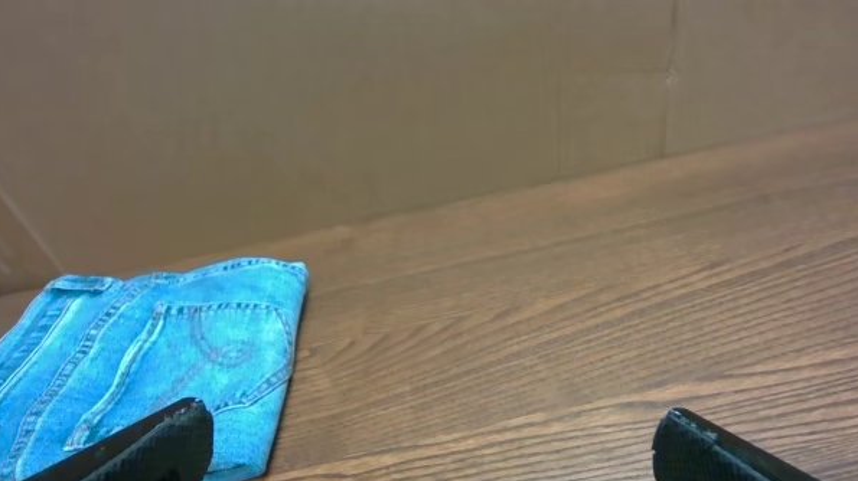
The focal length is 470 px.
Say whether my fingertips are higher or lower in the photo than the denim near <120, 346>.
lower

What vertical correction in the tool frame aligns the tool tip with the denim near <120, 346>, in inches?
6.0 in down

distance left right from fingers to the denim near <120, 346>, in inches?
9.9 in left

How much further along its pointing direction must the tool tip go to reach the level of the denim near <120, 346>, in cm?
23.1 cm

